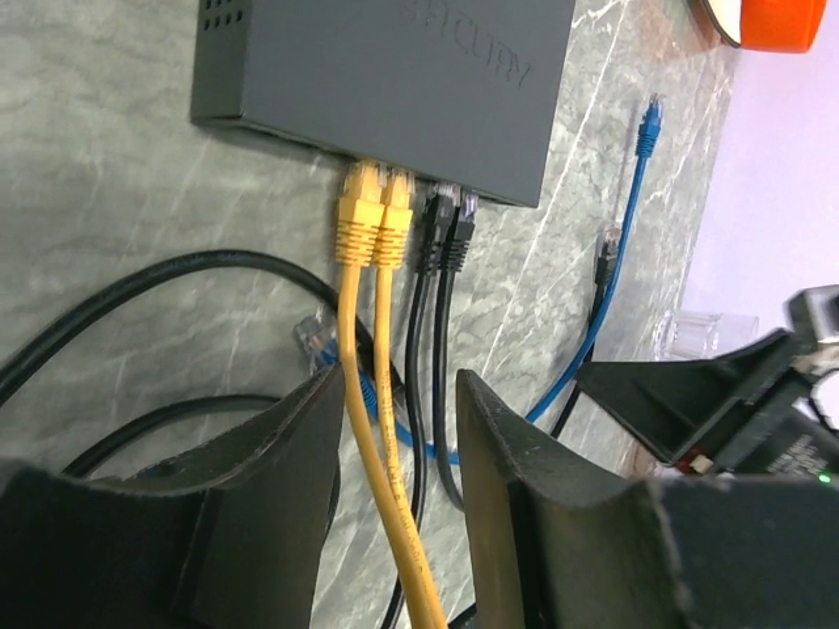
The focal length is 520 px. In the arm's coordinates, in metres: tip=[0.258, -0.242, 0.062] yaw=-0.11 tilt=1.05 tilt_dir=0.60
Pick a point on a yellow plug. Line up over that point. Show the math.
Yellow plug: at (359, 206)
Where the gripper would land: (288, 344)
Error right in the picture ≈ 0.017 m
Error up in the picture ≈ 0.047 m
Picture right, in the arm's axes = (cos(yaw), sin(yaw)) = (cos(-0.11), sin(-0.11)) = (0.994, -0.110)
Picture up, in the arm's axes = (-sin(yaw), cos(yaw)) = (0.110, 0.994)
Move = error right * picture right + error up * picture up = 0.017 * (0.994, -0.110) + 0.047 * (0.110, 0.994) = (0.022, 0.045) m
Goal = tip + move = (0.258, -0.242) + (0.022, 0.045) = (0.280, -0.197) m
Distance to move = sqrt(0.022^2 + 0.045^2) = 0.050 m
Lined up before the move (within 0.02 m)? 0.050 >= 0.02, so no
